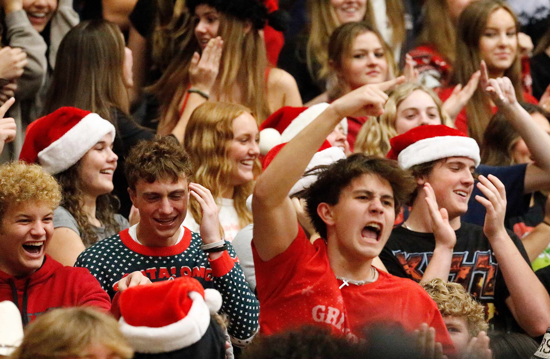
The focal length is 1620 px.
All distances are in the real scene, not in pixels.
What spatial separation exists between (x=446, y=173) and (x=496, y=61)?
3656mm

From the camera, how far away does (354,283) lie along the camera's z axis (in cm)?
621

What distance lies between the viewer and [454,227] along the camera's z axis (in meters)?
8.24

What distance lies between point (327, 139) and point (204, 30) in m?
1.65

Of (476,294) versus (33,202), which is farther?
(476,294)

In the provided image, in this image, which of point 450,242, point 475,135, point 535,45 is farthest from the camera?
point 535,45

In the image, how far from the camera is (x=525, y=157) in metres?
10.4

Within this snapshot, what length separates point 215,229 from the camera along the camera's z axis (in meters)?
6.81

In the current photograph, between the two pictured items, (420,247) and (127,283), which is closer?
(127,283)

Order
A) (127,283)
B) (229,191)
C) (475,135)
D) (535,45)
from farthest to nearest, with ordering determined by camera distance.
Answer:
(535,45)
(475,135)
(229,191)
(127,283)

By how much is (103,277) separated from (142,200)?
0.43 meters

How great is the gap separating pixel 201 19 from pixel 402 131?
1.63 metres

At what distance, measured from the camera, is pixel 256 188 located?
5.87 m

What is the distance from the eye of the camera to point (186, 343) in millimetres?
4672

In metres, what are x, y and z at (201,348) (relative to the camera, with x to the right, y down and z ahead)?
(-0.21, 0.49, 4.74)

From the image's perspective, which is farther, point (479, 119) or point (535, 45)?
point (535, 45)

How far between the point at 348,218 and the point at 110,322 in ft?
6.96

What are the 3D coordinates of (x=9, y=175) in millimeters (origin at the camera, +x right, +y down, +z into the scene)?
(-1022, -14, 6250)

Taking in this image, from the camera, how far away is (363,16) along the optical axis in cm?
1256

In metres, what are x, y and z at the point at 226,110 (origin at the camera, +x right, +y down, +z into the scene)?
(-0.28, -0.39, 9.18)

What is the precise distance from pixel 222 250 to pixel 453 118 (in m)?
4.61

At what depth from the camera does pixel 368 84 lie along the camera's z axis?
6324mm

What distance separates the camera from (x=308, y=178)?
791cm
